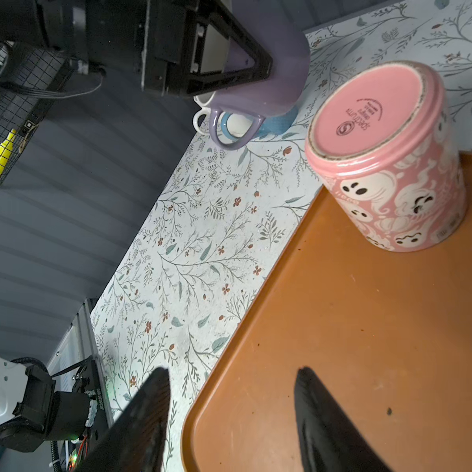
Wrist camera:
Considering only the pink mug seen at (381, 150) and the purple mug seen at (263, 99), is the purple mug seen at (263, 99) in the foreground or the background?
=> the background
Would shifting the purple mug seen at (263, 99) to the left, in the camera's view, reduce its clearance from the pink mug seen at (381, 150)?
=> no
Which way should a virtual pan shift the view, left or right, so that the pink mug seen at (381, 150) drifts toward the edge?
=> left
